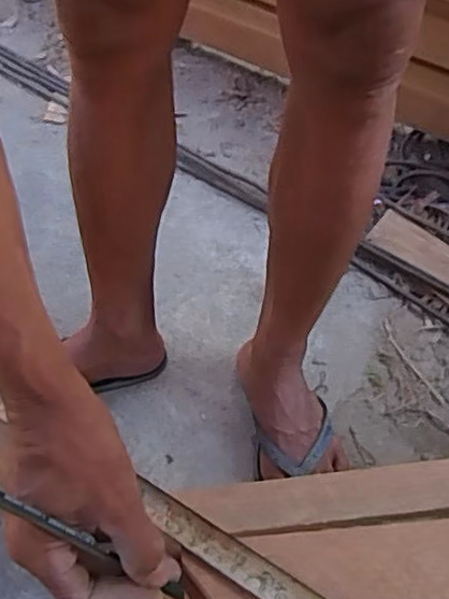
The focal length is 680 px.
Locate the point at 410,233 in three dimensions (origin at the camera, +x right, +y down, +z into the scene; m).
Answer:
(0.273, -0.093, 1.049)

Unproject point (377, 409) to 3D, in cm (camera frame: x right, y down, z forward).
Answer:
(20.1, 14.7, 90.7)

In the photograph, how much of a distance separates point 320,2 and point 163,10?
0.137m

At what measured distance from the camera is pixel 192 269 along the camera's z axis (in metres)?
1.040

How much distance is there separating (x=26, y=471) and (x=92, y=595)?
78 millimetres

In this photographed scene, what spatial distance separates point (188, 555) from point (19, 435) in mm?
127

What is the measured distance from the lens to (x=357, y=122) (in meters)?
0.622

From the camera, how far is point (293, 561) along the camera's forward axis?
393 mm

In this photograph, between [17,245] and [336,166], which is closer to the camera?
[17,245]

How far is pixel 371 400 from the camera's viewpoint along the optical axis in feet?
2.991

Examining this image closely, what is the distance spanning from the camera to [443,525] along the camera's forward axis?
414 mm

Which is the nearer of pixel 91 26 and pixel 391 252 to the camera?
pixel 91 26

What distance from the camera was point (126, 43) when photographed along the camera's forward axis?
616 millimetres

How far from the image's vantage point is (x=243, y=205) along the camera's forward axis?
3.628ft

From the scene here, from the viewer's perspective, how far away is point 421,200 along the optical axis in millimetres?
1062

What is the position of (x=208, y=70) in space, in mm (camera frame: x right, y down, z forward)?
(-33, -415, 1307)

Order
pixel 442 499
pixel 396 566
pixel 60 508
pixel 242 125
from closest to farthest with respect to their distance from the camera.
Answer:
pixel 60 508, pixel 396 566, pixel 442 499, pixel 242 125

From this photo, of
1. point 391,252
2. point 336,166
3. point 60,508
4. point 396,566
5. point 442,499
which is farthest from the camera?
point 391,252

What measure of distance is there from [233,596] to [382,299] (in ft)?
2.269

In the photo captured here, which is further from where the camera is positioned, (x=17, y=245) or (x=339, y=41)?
(x=339, y=41)

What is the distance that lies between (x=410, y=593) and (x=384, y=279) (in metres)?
0.684

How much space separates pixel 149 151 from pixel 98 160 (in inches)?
2.12

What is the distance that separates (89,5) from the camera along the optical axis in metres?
0.572
